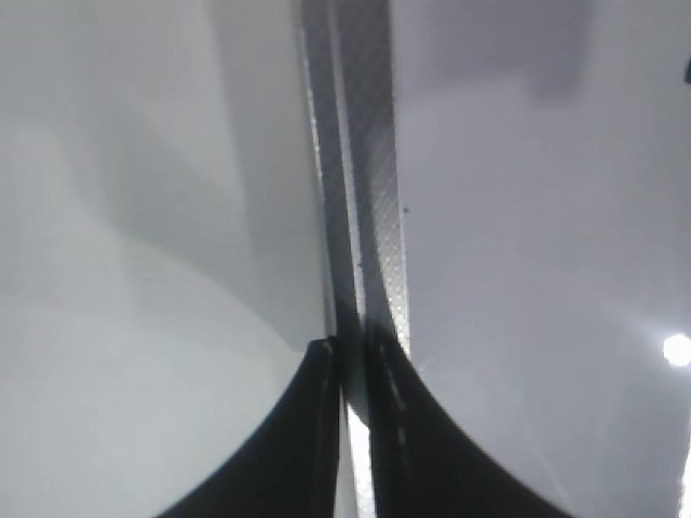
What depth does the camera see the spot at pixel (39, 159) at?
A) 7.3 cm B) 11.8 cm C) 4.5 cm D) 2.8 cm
B
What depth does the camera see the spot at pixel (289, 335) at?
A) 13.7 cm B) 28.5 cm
A
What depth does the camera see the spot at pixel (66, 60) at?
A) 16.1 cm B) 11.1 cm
B
